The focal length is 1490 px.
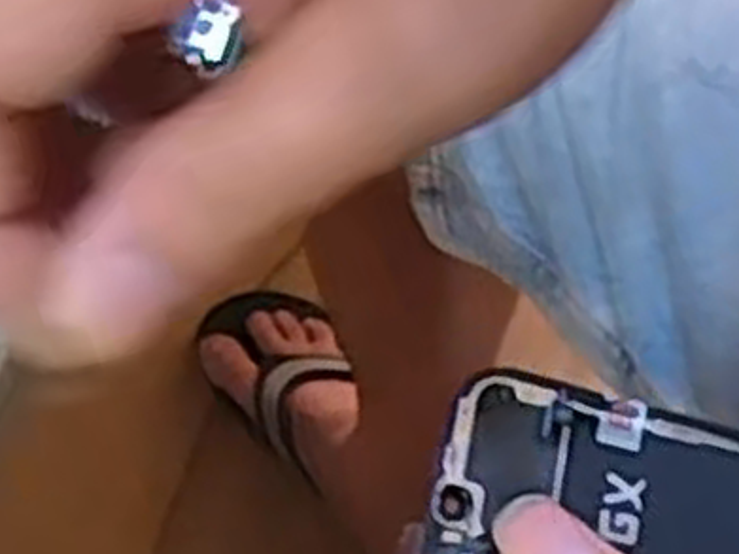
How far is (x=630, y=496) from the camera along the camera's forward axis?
0.270 meters

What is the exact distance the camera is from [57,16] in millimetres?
203

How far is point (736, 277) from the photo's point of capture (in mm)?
506

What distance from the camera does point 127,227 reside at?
222 mm

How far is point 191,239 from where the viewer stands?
0.730ft

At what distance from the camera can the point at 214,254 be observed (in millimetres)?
225

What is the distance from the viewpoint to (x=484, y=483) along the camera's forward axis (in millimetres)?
264

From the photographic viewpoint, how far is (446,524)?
0.860 feet

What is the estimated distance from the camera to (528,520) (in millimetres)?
260

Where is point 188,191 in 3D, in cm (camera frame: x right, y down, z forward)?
(-2.6, -1.2, 22.0)
